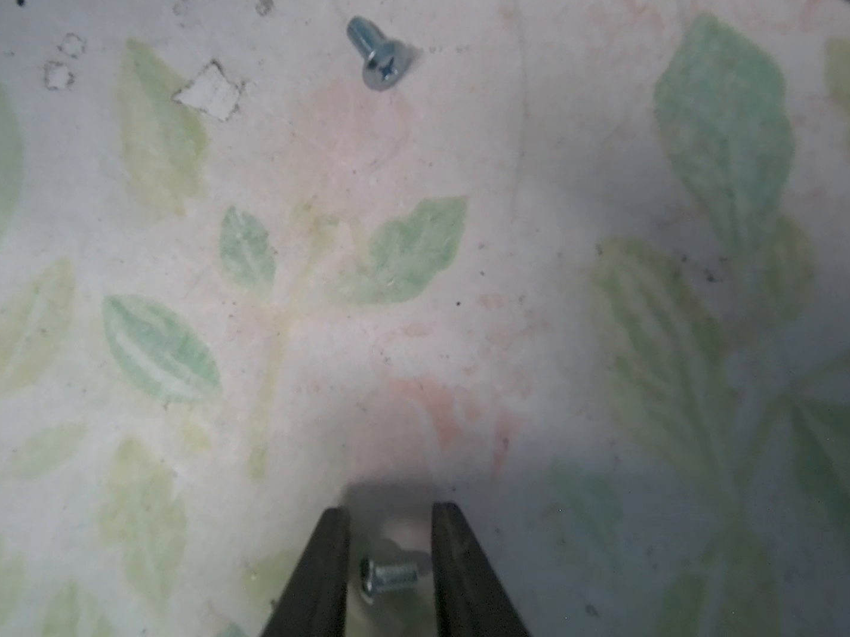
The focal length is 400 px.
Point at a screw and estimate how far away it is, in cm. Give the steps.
Pixel: (384, 53)
Edge pixels: (351, 41), (400, 75)
Size in the image = sqrt((400 - 351)^2 + (75 - 41)^2) = 60 px
Physical size: about 1.5 cm
Depth = focal length * physical size / size in the image = 400 * 1.5 / 60 = 10.0 cm
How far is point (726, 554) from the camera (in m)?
0.094
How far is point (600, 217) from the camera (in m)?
0.098
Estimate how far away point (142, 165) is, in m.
0.106
